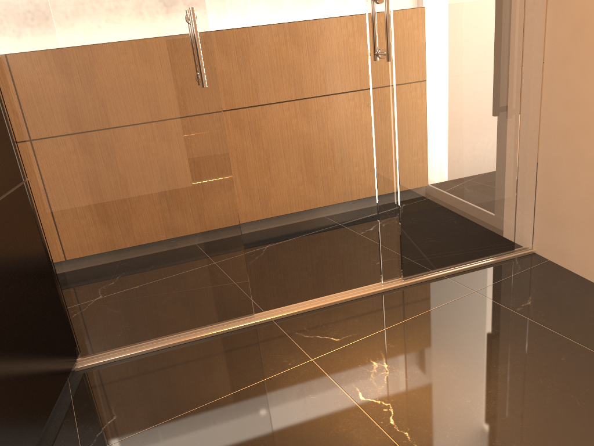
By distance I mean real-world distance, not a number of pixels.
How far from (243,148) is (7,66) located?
1.79 meters

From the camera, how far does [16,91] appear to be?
2.06 m

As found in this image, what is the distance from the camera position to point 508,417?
189 cm

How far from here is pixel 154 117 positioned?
225 centimetres

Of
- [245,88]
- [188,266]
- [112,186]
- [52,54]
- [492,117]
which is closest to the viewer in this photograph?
[52,54]

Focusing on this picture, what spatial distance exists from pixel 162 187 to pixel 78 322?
0.76 metres

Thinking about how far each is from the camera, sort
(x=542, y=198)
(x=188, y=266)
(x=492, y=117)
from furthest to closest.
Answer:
(x=542, y=198) > (x=492, y=117) > (x=188, y=266)

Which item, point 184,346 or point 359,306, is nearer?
point 184,346

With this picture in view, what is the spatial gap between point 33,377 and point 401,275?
1.87 meters

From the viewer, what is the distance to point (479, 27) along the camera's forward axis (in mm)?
2536

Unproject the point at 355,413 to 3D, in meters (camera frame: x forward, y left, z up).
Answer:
(1.99, -0.23, -0.74)

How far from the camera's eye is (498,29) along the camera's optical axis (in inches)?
101

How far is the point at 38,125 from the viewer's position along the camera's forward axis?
6.96 feet

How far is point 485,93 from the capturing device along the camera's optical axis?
2.66 metres

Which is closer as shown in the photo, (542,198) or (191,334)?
(191,334)

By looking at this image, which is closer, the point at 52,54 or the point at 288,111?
the point at 52,54

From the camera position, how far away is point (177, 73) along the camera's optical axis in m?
2.22

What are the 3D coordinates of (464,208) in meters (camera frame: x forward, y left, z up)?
(2.85, -0.93, 0.08)

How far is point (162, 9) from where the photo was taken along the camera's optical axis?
6.96ft

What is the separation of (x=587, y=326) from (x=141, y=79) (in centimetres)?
227

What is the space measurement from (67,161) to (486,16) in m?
2.08

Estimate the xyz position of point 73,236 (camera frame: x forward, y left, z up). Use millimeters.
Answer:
(2299, 1000, -61)

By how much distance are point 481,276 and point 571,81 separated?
111 centimetres
